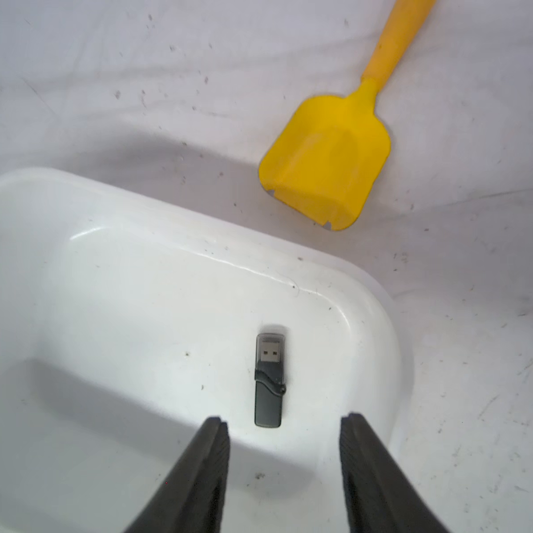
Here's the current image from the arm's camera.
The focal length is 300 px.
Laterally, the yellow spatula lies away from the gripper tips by 26 millimetres to the right.
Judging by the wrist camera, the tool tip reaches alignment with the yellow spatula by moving up.
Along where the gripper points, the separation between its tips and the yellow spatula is 138 millimetres.
